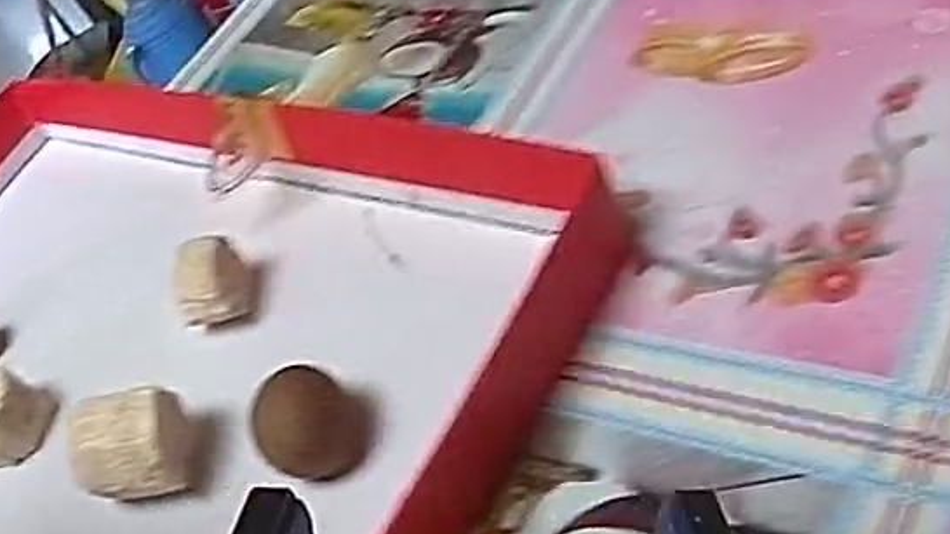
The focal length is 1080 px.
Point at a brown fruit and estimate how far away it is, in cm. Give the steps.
Location: (305, 425)
Endpoints: (260, 390), (357, 463)
Apparent size = sqrt((357 - 260)**2 + (463 - 390)**2) = 121 px
Actual size ~ 2.7 cm
Distance from the camera = focal length * actual size / apparent size = 1080 * 2.7 / 121 = 24.1 cm
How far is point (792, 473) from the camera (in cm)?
19.4
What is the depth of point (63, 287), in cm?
32.2
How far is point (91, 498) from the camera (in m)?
0.26
